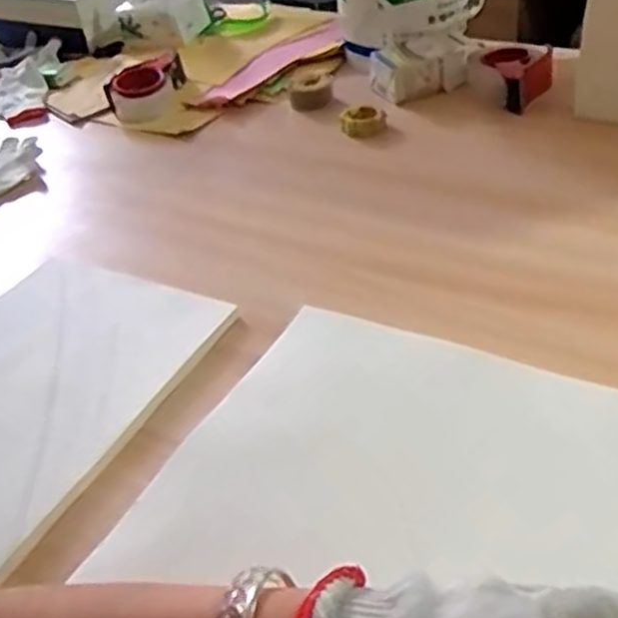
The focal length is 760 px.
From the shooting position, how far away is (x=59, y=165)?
1.120 meters

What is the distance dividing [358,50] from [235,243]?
0.557 metres

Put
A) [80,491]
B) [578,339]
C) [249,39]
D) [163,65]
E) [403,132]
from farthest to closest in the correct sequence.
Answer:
1. [249,39]
2. [163,65]
3. [403,132]
4. [578,339]
5. [80,491]

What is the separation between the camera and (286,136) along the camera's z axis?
1.114m

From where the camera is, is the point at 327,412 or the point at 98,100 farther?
the point at 98,100

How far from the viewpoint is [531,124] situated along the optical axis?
108.4cm

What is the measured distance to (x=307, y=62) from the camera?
126.5 cm

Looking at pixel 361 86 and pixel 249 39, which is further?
pixel 249 39

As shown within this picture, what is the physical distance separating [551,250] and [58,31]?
104.6cm

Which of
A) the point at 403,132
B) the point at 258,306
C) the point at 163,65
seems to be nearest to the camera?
the point at 258,306

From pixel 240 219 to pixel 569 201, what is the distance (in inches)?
15.98

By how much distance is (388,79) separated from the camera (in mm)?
1161

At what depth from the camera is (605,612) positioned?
317 mm

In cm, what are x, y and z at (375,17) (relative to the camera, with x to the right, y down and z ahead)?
(10.8, -46.9, 119.5)

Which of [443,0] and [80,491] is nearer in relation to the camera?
[80,491]

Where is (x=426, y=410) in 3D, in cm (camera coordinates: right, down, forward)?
(7.5, 6.5, 48.6)

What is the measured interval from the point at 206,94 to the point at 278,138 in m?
0.186

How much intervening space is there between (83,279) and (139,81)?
53.2 centimetres

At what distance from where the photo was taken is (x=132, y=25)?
1.351 m

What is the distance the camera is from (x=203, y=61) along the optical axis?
128.0cm

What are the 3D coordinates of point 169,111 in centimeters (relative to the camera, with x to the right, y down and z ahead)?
(-21.9, -31.0, 118.1)

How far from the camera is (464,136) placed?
1.067 m

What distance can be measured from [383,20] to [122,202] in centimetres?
51.5
